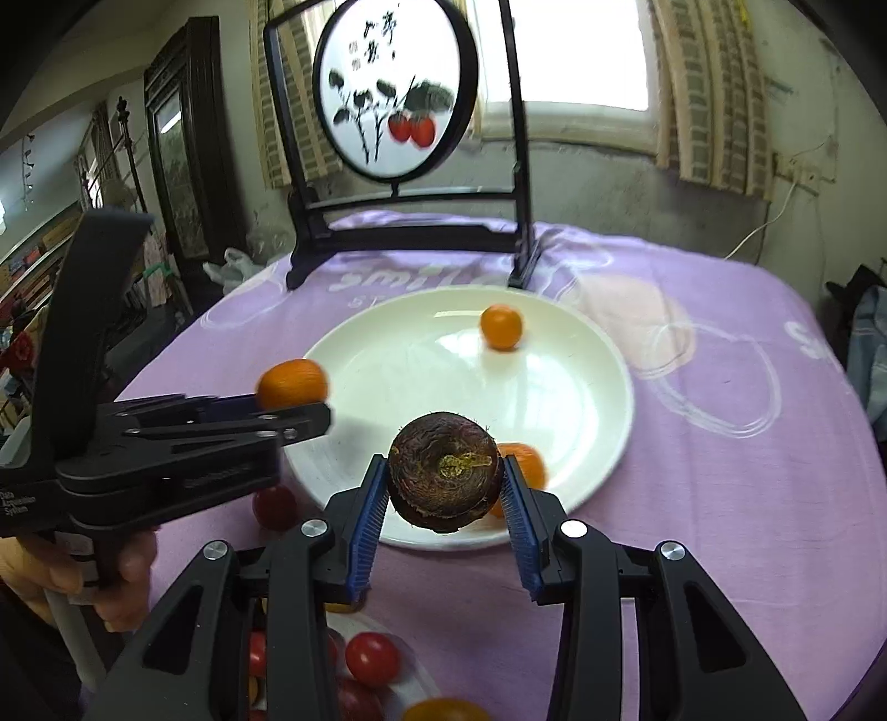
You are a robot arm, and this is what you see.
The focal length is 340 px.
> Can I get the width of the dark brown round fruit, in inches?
Approx. 1.4 inches
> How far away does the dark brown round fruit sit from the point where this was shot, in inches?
Approx. 4.1 inches
